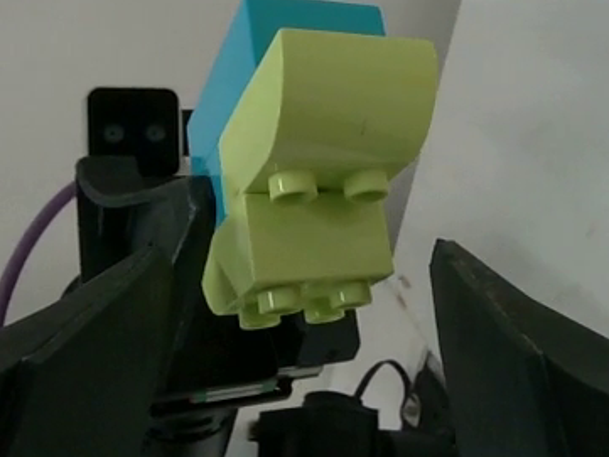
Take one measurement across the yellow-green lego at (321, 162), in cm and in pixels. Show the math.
True span ≈ 5.9 cm
Edge pixels: (304, 314), (337, 34)
Span in the image = √((337 − 304)² + (314 − 34)²) = 282 px
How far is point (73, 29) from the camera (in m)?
0.622
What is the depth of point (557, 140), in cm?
43.9
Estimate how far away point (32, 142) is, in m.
0.638
